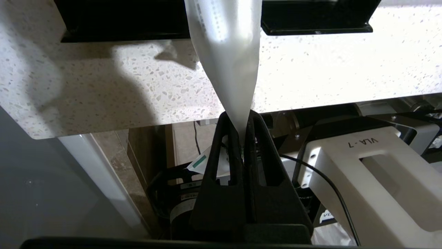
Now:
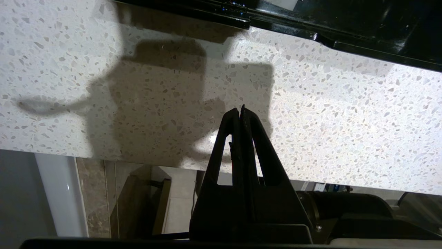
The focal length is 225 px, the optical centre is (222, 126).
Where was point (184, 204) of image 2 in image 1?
[188, 131]
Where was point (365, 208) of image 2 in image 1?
[336, 112]
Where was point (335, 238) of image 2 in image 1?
[309, 142]
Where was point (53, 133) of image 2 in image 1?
[75, 121]
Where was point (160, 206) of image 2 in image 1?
[167, 138]
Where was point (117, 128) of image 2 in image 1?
[122, 106]
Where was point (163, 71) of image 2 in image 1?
[145, 58]
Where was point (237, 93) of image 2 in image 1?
hidden
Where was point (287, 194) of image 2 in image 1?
on the gripper
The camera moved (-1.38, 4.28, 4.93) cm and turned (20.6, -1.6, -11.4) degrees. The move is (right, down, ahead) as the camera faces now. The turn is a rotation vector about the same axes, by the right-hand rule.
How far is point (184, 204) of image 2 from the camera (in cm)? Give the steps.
In image 1: (188, 131)
Lens distortion: small
Without the rotation = (188, 131) rotated by (-20.6, 1.6, 11.4) degrees = (183, 209)
Shift in y = 209 - 204 = 5 px, too small to triangulate
Depth ~ 146.3 cm
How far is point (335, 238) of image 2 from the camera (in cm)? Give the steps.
In image 1: (309, 142)
Lens distortion: small
Without the rotation = (309, 142) rotated by (-20.6, 1.6, 11.4) degrees = (312, 250)
Shift in x = 312 - 335 = -23 px
Pixels from centre = 312 - 222 = 90 px
Depth = (focal length * move right - pixels from centre * move ahead) / shift = (225 * (-1.38) - 90 * 4.93) / (-23) = (-310.5 - 443.7) / (-23) = -754.2 / (-23) = 32.8 cm
